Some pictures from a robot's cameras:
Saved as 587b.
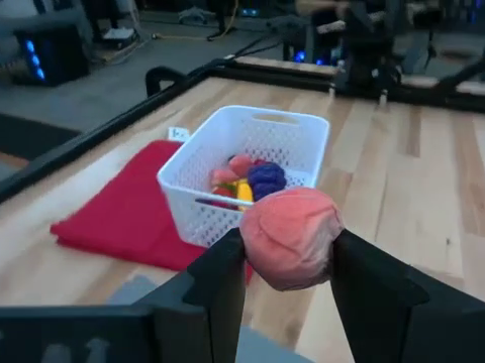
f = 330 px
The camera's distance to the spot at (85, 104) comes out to 3.003 m.
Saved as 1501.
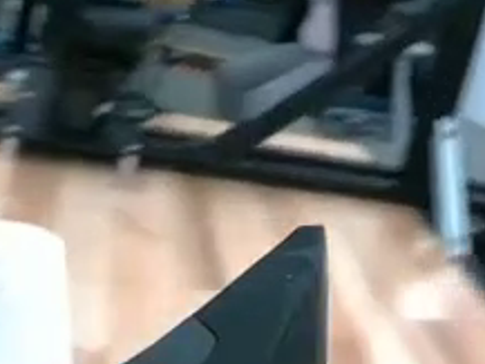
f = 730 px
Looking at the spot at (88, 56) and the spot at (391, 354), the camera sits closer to the spot at (391, 354).
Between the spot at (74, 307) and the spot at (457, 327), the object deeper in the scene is the spot at (457, 327).
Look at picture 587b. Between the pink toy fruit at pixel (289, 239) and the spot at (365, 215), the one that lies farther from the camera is the spot at (365, 215).
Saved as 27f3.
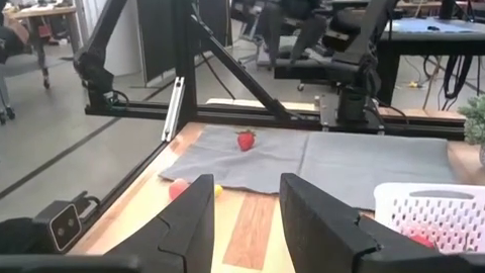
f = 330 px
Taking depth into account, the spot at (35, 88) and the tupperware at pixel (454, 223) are 4.526 m apart.
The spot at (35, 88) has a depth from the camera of 3.861 m.
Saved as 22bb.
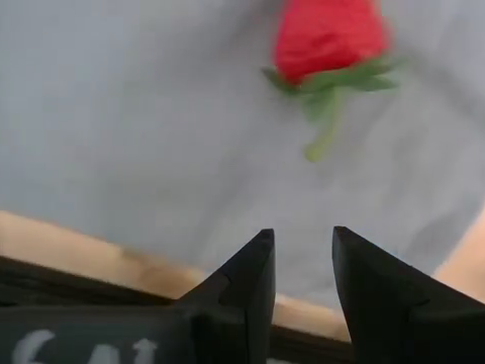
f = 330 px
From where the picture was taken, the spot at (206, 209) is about 0.144 m away.
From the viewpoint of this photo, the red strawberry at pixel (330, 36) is 0.090 m away.
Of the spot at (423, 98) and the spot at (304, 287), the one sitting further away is the spot at (304, 287).
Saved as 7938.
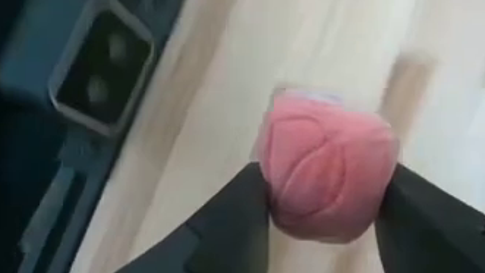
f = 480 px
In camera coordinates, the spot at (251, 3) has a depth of 0.207 m.
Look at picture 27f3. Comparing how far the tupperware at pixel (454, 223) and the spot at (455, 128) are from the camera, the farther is the spot at (455, 128).
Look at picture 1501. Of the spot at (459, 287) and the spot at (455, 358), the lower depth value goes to the spot at (455, 358).
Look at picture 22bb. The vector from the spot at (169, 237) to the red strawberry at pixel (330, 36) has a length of 0.107 m.
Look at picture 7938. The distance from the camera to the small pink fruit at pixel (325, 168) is 0.089 m.
